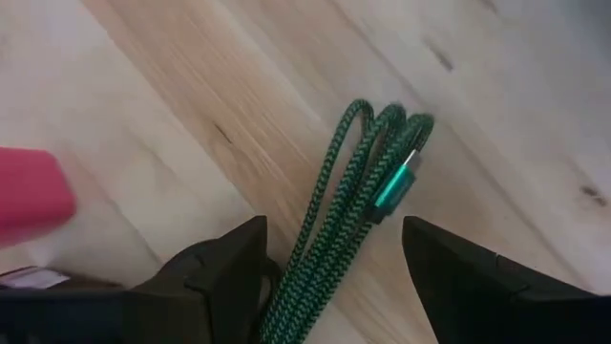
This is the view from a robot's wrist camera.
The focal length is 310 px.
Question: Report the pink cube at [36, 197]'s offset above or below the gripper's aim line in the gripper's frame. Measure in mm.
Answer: up 8

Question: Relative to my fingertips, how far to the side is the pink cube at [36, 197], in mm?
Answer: left 111

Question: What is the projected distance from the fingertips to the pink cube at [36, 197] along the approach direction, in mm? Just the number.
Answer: 8

